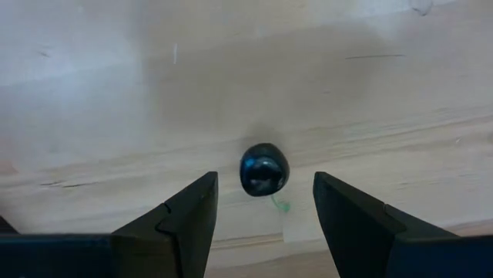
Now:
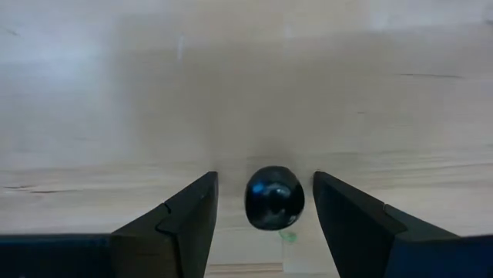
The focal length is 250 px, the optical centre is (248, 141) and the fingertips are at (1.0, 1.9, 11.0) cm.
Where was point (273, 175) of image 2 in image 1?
[262, 150]
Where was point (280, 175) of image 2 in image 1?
[267, 150]
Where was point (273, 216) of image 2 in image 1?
[264, 185]
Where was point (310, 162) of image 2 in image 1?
[292, 138]
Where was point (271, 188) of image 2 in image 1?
[260, 161]
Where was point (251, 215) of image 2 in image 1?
[247, 186]
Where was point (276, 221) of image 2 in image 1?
[268, 188]
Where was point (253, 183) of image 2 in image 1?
[245, 158]
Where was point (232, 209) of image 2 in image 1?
[231, 187]
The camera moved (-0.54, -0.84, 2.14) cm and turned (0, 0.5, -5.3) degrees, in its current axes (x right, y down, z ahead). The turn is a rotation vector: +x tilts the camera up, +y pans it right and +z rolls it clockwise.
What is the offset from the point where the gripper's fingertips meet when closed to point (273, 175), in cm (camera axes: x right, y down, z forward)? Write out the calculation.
In image 1: (262, 150)
Lens distortion: small
Corrected for the turn = (262, 150) rotated by (0, -0.5, 5.3) degrees = (259, 151)
Disparity in y = 151 - 175 = -24 px
Pixels from centre = 151 - 141 = 10 px
Depth = (focal length × move down - pixels from centre × move ahead) / disparity = (250 × (-0.84) - 10 × 2.14) / (-24) = (-210 - 21.4) / (-24) = -231.4 / (-24) = 9.6 cm
Right of the camera = (x - centre x) × depth / focal length = (273 - 248) × 9.6 / 250 = 1.0 cm
Down from the camera = (y - centre y) × depth / focal length = (175 - 141) × 9.6 / 250 = 1.3 cm
From the fingertips = (right, down, depth) - fingertips = (1.0, 1.3, 9.6) - (1.0, 1.9, 11.0) = (0.0, -0.6, -1.4) cm
Between the fingers? maybe
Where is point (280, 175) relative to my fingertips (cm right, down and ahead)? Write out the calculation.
In image 1: (267, 150)
Lens distortion: small
Corrected for the turn = (267, 150) rotated by (0, -0.5, 5.3) degrees = (264, 152)
Disparity in y = 152 - 175 = -23 px
Pixels from centre = 152 - 141 = 11 px
Depth = (focal length × move down - pixels from centre × move ahead) / disparity = (250 × (-0.84) - 11 × 2.14) / (-23) = (-210 - 23.54) / (-23) = -233.54 / (-23) = 10.2 cm
Right of the camera = (x - centre x) × depth / focal length = (280 - 248) × 10.2 / 250 = 1.3 cm
Down from the camera = (y - centre y) × depth / focal length = (175 - 141) × 10.2 / 250 = 1.4 cm
From the fingertips = (right, down, depth) - fingertips = (1.3, 1.4, 10.2) - (1.0, 1.9, 11.0) = (0.3, -0.5, -0.8) cm
Between the fingers? yes
